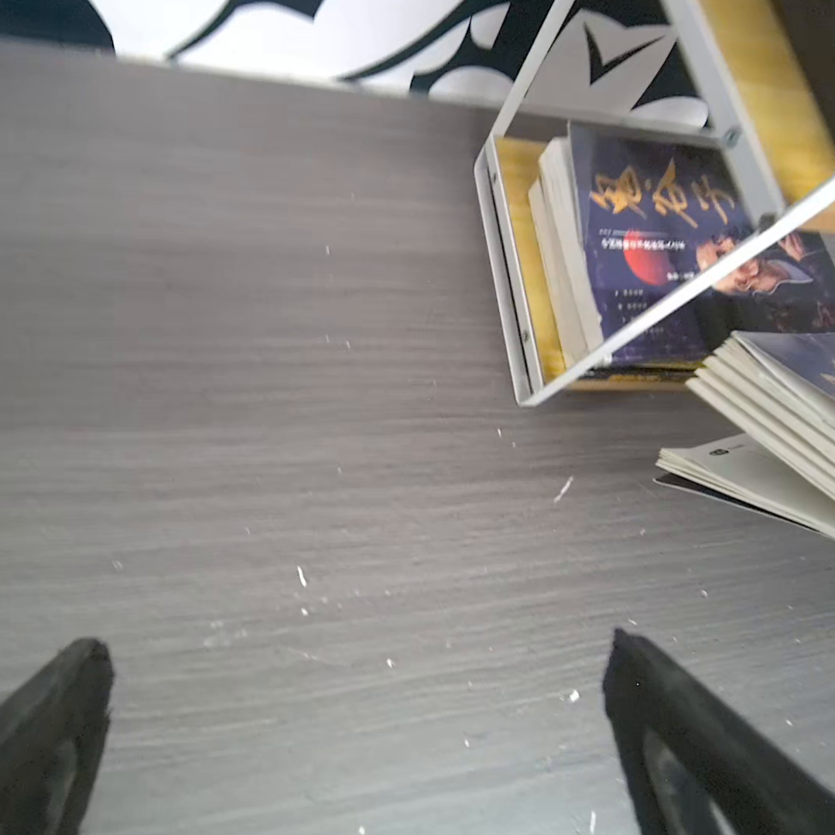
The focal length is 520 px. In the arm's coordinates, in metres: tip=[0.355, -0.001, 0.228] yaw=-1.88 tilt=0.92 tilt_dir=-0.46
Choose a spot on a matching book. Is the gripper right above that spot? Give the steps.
Matching book: pixel (655, 237)
Where the gripper would land: (274, 650)
Offset right in the picture ≈ 0.225 m
Offset up in the picture ≈ 0.224 m
Picture right, in the arm's axes = (cos(yaw), sin(yaw)) = (cos(-1.88), sin(-1.88)) = (-0.304, -0.953)
Picture up, in the arm's axes = (-sin(yaw), cos(yaw)) = (0.953, -0.304)
Move = offset right × picture right + offset up × picture up = 0.225 × (-0.304, -0.953) + 0.224 × (0.953, -0.304) = (0.145, -0.283) m
Target = tip + move = (0.355, -0.001) + (0.145, -0.283) = (0.500, -0.284) m
Distance to move = √(0.145² + (-0.283)²) = 0.318 m
Lined up (within 0.02 m)? 0.318 ≥ 0.02, so no
